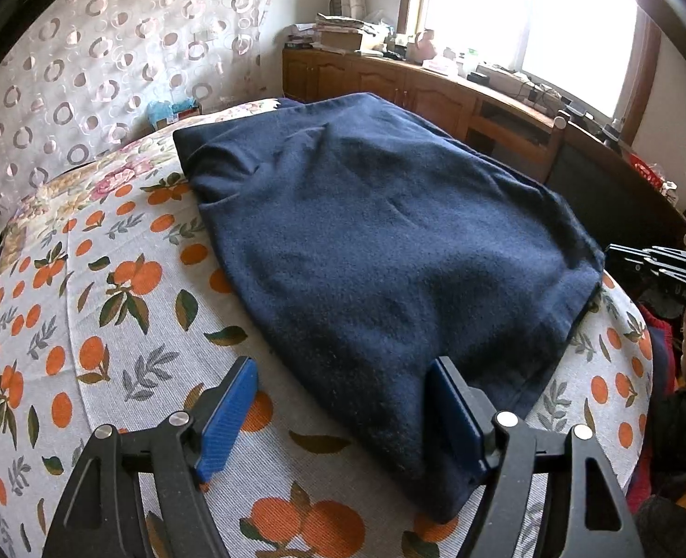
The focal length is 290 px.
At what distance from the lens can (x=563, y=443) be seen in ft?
0.192

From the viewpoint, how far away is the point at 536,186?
0.204 meters

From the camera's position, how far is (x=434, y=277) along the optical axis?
13.5 cm

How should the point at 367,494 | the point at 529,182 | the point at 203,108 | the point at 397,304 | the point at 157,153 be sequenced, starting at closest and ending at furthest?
the point at 367,494 → the point at 397,304 → the point at 529,182 → the point at 157,153 → the point at 203,108

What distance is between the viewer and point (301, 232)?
16.2 centimetres

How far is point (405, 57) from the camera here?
130.4cm

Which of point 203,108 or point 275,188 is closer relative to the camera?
point 275,188

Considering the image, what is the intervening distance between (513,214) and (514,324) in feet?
0.339

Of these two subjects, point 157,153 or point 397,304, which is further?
point 157,153

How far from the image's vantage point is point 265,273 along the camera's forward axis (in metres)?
0.144

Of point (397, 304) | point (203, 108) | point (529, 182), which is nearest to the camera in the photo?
point (397, 304)

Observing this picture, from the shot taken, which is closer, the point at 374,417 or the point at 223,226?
the point at 374,417

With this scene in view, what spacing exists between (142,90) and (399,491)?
2.046 meters

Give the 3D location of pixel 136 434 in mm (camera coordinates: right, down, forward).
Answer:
(-64, 47, 62)

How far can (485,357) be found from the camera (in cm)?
11.9

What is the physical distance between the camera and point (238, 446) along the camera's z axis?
0.098m

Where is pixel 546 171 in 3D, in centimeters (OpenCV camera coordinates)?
(51.2, -27.7, 55.6)

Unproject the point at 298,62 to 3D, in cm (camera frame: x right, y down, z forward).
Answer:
(-30.4, -150.1, 156.0)

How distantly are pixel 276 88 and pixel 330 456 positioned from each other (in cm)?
226.9

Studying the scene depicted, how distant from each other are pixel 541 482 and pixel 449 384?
91 mm

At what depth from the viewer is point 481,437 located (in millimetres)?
64

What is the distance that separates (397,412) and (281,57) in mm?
2293

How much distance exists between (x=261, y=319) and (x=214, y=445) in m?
0.070
